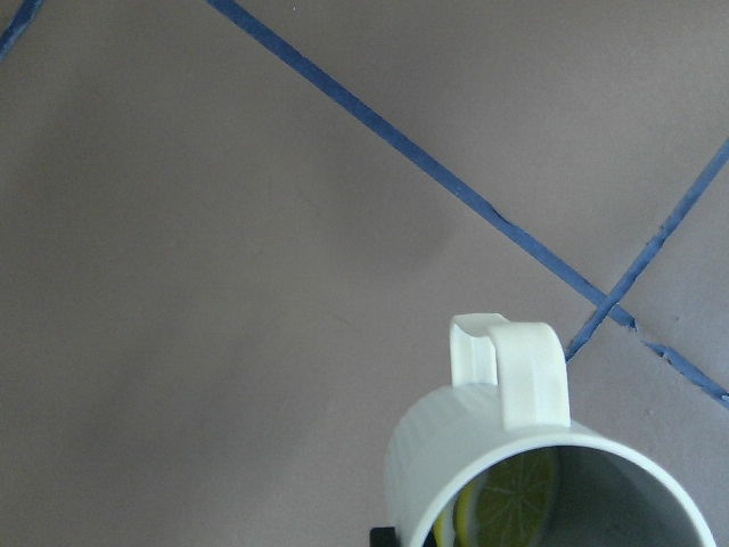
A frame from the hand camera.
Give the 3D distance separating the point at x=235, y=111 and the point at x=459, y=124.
I get 140 mm.
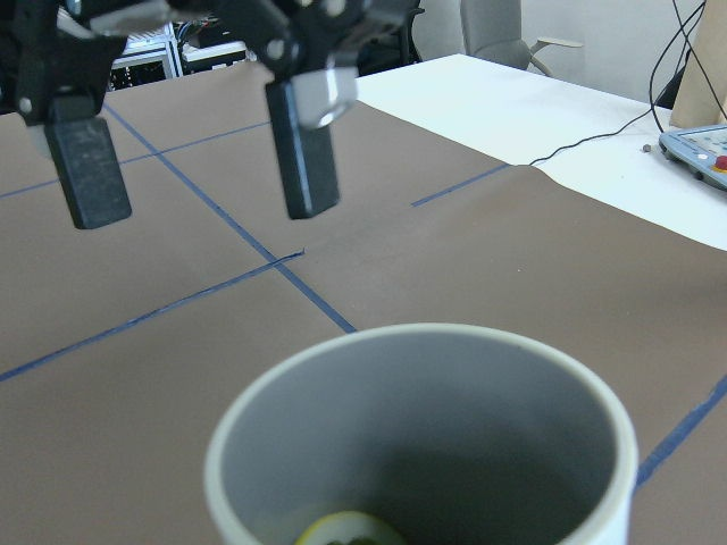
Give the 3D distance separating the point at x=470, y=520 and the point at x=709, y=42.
I get 1206 mm.
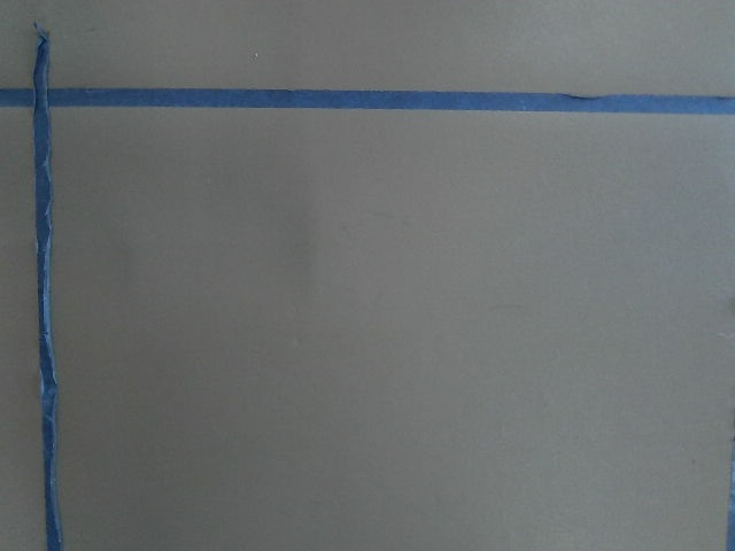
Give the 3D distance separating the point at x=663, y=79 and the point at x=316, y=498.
I get 309 mm.
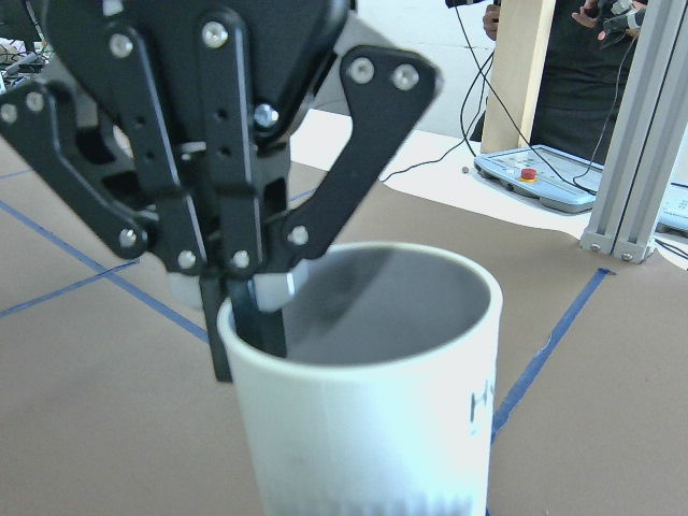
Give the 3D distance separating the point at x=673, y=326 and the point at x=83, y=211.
I get 492 mm.
